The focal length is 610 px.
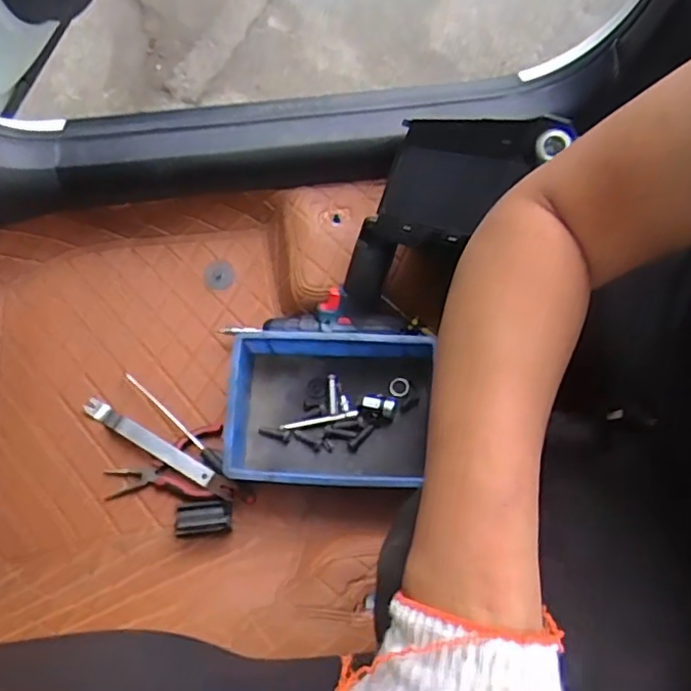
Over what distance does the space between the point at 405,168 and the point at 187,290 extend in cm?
35.7

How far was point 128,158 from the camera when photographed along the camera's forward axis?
0.754m

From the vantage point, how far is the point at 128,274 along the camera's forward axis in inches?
33.94

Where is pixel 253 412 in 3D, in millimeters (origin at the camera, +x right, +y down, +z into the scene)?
(-119, 86, 784)

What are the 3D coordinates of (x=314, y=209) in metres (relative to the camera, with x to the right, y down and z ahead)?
(-0.041, -0.183, 0.816)

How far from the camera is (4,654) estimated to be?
0.535 metres

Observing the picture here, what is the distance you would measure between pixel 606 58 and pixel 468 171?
0.853ft

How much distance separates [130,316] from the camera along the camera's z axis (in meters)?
0.843

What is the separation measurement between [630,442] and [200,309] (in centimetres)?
57.2

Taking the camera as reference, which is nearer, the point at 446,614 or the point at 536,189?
the point at 446,614

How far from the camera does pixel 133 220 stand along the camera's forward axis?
83.7cm

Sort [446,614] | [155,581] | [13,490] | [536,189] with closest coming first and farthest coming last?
[446,614] < [536,189] < [155,581] < [13,490]

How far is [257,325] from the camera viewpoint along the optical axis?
2.713 feet

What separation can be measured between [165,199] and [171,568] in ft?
1.534

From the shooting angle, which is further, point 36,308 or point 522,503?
point 36,308

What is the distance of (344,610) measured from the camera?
64.3 centimetres

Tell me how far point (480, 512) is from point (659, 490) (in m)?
0.335

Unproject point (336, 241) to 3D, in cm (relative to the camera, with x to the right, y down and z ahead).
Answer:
(-1.2, -13.9, 80.8)

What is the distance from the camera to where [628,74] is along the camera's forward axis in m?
0.714

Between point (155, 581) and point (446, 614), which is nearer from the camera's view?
point (446, 614)

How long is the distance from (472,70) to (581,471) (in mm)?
1255

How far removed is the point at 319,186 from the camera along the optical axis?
0.822 metres

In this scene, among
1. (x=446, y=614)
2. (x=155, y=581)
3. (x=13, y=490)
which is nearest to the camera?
(x=446, y=614)
